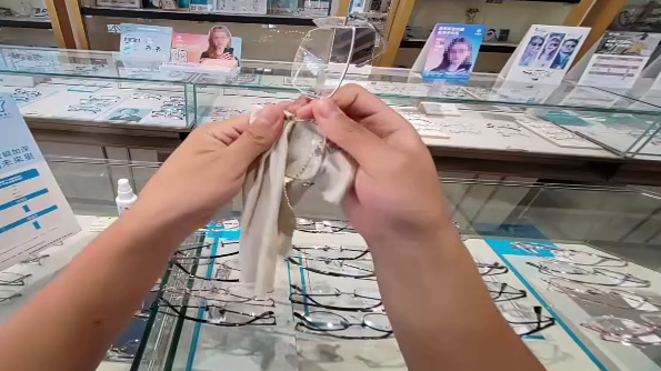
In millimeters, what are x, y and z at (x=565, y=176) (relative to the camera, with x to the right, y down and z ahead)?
(1035, -71, 1912)

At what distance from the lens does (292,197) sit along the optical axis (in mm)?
247

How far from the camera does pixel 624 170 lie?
6.583 feet

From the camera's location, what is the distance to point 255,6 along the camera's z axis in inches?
78.17

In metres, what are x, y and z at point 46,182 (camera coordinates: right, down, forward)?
(-0.390, 0.000, 0.404)

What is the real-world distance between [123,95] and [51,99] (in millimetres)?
346

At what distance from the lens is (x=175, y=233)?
0.722 ft

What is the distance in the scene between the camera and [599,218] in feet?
7.496

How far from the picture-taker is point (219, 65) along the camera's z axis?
1460 mm

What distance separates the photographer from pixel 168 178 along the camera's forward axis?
8.00 inches

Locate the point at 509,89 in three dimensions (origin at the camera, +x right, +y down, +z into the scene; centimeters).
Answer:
(85.5, -64.3, 192.6)

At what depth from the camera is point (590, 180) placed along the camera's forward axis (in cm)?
197.0

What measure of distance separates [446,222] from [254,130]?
0.442ft

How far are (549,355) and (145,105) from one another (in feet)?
5.418

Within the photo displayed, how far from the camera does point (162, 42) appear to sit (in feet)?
4.602
